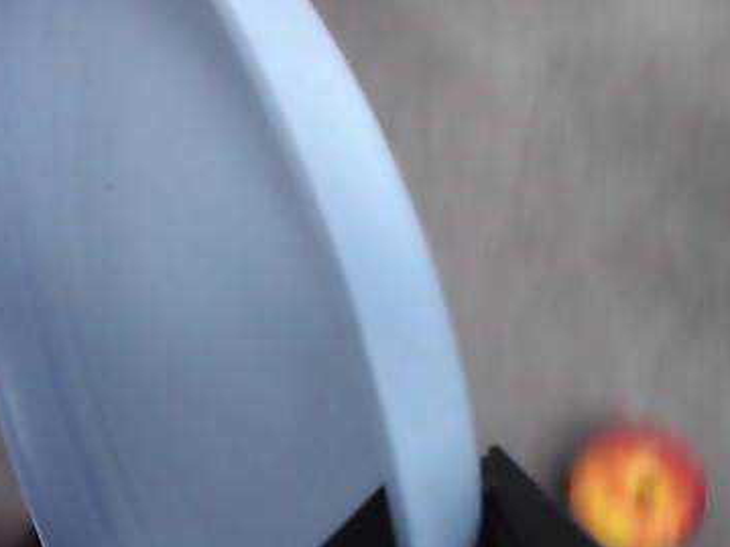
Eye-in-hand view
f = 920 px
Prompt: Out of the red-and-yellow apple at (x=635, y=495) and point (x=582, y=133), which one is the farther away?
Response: point (x=582, y=133)

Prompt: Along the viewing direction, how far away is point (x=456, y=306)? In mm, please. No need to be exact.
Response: 638

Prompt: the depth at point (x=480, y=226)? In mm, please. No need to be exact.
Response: 672

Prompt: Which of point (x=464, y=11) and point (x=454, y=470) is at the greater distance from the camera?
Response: point (x=464, y=11)

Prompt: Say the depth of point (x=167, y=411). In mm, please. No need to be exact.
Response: 217

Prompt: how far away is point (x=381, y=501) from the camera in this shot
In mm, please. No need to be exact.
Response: 110

